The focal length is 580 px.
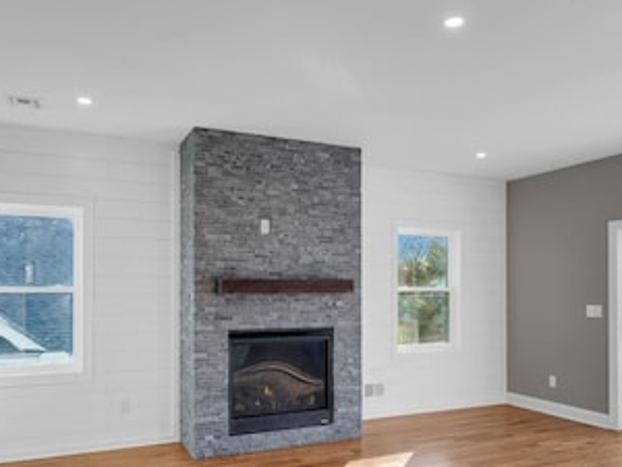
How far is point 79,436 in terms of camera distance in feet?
15.2

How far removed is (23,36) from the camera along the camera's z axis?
3.08 meters

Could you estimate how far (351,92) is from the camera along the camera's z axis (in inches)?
155

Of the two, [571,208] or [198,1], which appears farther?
[571,208]

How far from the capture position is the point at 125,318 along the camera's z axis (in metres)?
4.85

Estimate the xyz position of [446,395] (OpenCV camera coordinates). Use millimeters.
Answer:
(1497, 1796, 6287)

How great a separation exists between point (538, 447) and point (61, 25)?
4643mm

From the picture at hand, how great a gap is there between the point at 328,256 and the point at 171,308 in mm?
1452

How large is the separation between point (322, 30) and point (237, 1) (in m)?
0.49

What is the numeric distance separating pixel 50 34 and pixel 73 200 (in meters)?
1.96

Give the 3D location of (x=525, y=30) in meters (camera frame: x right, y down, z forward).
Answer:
(1.08, -1.01, 3.03)

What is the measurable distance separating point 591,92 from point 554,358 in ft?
10.6

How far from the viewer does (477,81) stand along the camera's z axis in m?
3.75

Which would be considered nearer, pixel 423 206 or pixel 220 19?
pixel 220 19

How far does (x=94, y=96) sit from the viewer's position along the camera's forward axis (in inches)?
156

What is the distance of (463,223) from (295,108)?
306 cm

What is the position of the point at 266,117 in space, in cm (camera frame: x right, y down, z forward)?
(-34, -86, 445)

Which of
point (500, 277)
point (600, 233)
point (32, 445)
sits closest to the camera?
point (32, 445)

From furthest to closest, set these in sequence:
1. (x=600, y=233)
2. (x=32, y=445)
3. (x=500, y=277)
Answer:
(x=500, y=277)
(x=600, y=233)
(x=32, y=445)

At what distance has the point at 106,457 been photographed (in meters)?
4.47

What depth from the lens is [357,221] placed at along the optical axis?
209 inches

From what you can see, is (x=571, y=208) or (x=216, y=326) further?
(x=571, y=208)

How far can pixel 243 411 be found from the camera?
186 inches
